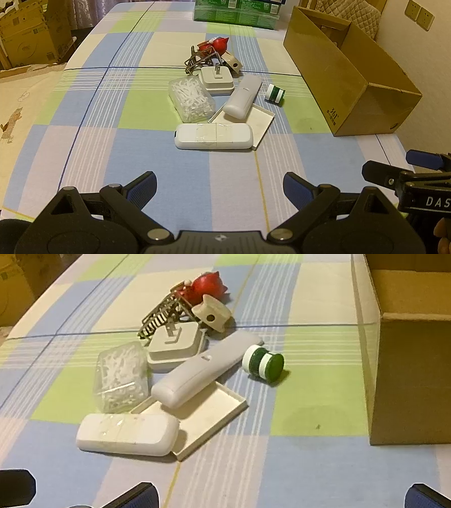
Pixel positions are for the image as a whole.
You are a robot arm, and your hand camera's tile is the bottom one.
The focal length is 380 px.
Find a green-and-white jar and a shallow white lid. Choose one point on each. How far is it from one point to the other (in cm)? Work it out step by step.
Green-and-white jar: pixel (262, 361), depth ≈ 38.0 cm
Shallow white lid: pixel (210, 417), depth ≈ 36.4 cm
Gap across the image ≈ 7.5 cm
Depth gap = 38.0 − 36.4 = 1.6 cm
Total distance = √(gap across the image² + depth gap²) = √(7.5² + 1.6²) = 7.7 cm
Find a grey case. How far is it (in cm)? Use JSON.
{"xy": [202, 375], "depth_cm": 37.8}
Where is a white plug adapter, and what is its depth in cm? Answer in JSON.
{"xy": [174, 345], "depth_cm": 41.4}
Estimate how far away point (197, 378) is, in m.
0.374
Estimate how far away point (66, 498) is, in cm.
30.5
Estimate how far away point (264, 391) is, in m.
0.386
